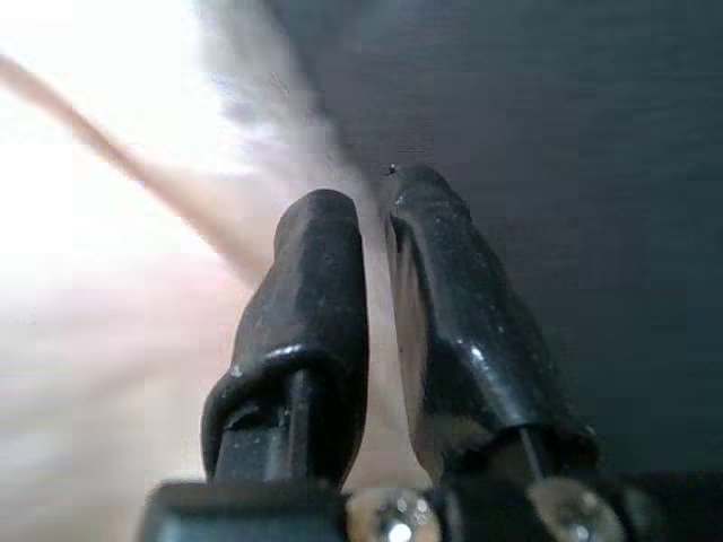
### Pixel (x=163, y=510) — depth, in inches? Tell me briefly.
1.9in, roughly.

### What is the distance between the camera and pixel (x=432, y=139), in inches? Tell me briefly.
Depth: 7.2in.

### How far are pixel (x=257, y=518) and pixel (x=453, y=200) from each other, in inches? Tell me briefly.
It's about 2.1in.

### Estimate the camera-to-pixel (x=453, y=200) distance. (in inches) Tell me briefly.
Looks like 2.9in.

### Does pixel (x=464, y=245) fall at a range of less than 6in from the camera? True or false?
True

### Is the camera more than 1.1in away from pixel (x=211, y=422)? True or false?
True

